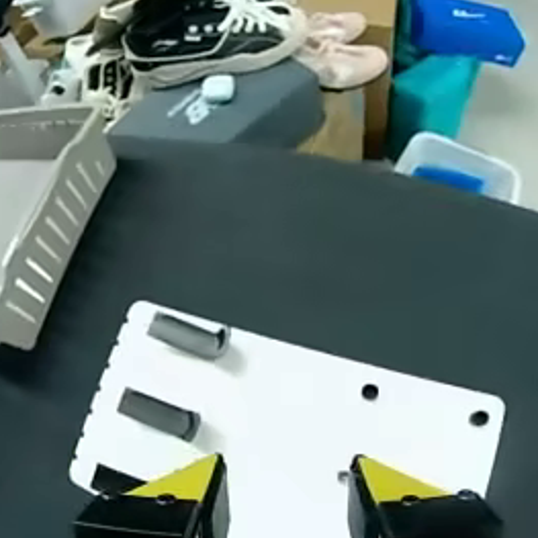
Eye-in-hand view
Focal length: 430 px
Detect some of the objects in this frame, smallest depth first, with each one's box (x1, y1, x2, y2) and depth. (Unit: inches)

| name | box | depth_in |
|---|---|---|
| black sneaker | [123, 0, 307, 88] | 22.6 |
| pink shoe | [295, 37, 389, 90] | 28.3 |
| pink shoe | [309, 12, 366, 43] | 30.3 |
| teal bin | [387, 55, 481, 160] | 39.3 |
| white plastic bin | [395, 131, 522, 205] | 39.6 |

